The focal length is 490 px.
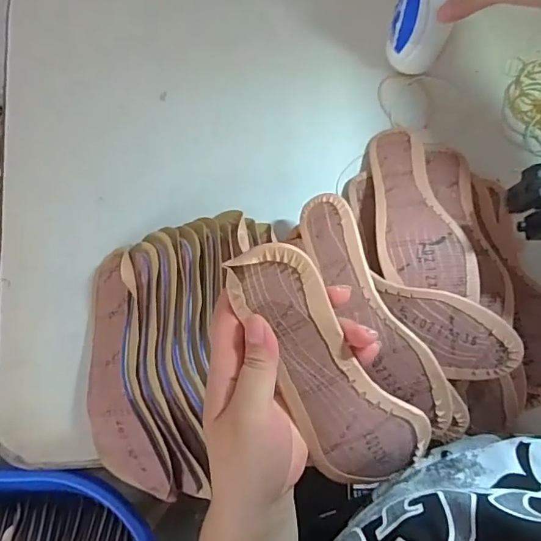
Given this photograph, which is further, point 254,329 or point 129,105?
point 129,105

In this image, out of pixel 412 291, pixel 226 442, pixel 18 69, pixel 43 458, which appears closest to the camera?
pixel 226 442

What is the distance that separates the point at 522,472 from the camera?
0.299 metres

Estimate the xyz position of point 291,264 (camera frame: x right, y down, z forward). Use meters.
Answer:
(0.012, -0.003, 0.274)

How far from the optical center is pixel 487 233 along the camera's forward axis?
1.554 ft

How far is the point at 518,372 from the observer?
1.473 ft

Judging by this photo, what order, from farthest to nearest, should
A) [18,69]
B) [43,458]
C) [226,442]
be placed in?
[18,69]
[43,458]
[226,442]

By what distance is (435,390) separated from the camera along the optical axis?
0.404 metres

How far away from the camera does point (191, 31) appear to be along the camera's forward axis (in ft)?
1.746

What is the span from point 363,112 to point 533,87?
0.182 metres

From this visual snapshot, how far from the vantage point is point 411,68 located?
0.498m

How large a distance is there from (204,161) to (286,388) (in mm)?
304

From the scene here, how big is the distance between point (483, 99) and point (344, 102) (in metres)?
0.150

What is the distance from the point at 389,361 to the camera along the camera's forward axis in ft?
1.342

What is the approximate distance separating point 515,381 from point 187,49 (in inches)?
18.67

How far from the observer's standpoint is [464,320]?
396 millimetres

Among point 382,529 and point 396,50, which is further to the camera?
point 396,50

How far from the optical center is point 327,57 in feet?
1.760

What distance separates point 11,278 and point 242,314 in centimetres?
31.7

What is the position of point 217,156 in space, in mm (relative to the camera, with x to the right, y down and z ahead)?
(-57, -123, 526)

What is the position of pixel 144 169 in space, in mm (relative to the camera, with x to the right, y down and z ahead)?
(-135, -108, 519)

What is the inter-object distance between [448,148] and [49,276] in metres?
0.428
